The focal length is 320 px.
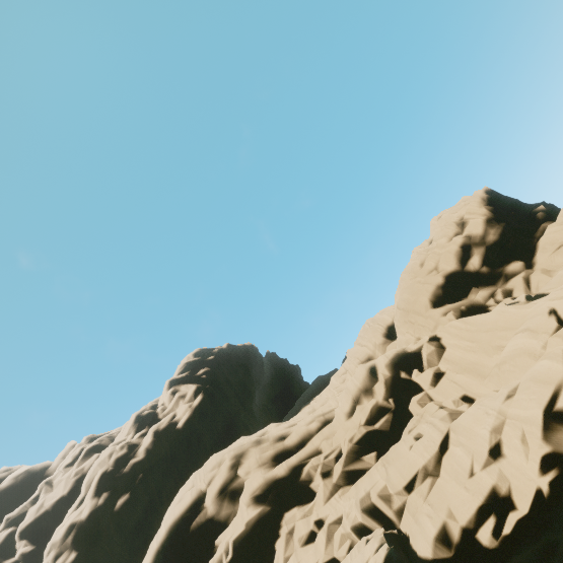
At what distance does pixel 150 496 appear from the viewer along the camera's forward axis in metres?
38.2

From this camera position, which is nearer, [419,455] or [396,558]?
[396,558]

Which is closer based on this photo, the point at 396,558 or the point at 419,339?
the point at 396,558

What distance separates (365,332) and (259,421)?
28297 millimetres

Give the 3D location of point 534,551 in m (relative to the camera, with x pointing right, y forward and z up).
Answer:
(8.79, 10.62, -9.41)

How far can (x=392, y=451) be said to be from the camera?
53.9 ft

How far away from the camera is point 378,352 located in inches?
1325

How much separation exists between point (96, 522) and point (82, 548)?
2.44 meters

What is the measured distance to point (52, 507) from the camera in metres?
52.2

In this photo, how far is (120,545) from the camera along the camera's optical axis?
36291 millimetres

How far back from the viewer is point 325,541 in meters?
16.2

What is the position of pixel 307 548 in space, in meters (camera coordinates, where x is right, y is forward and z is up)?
(1.45, 16.99, -14.56)

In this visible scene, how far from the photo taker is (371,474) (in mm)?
16572

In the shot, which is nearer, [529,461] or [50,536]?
[529,461]

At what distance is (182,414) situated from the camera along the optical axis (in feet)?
147

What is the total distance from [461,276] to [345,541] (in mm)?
18550

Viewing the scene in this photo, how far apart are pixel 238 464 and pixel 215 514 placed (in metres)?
3.61

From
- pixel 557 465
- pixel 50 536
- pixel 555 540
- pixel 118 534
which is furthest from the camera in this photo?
pixel 50 536

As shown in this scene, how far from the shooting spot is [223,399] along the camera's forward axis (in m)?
47.7

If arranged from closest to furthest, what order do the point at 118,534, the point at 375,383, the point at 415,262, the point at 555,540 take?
1. the point at 555,540
2. the point at 375,383
3. the point at 415,262
4. the point at 118,534

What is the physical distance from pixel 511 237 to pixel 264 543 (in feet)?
87.2

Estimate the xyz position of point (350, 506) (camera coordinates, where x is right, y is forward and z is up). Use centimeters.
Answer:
(354, 1599, -1156)

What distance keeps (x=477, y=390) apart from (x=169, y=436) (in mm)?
40107
